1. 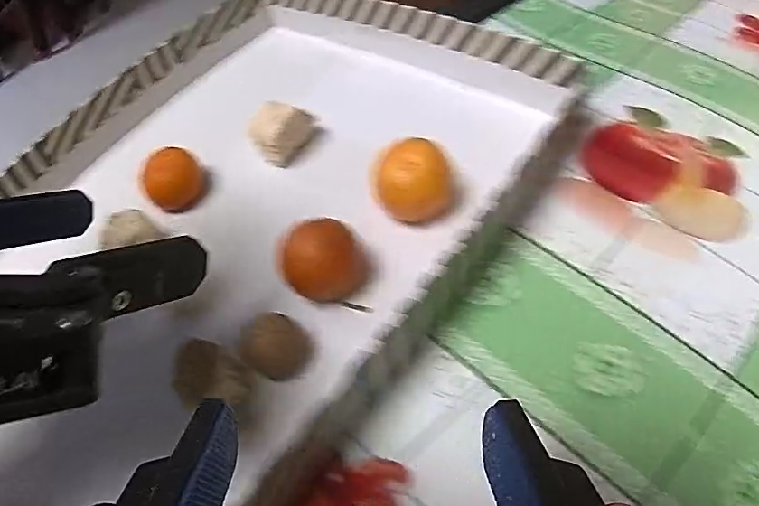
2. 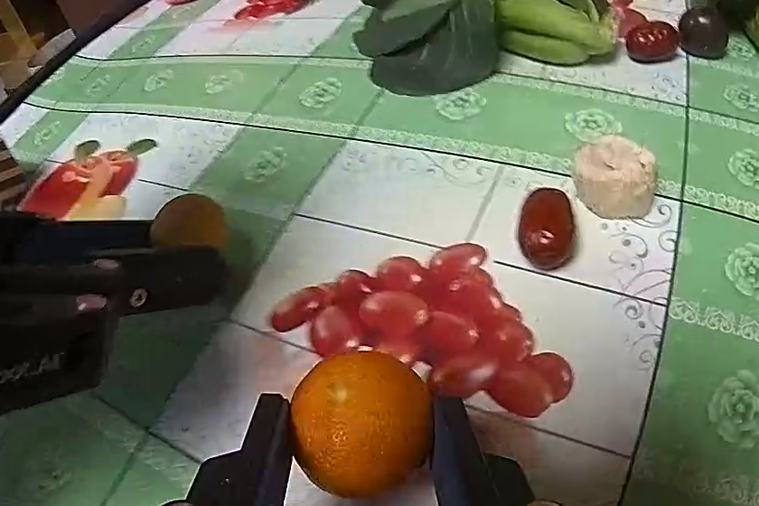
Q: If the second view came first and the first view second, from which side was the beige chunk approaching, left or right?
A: Right.
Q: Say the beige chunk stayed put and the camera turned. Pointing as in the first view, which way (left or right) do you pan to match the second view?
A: Left.
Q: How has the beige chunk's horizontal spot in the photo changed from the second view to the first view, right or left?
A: Left.
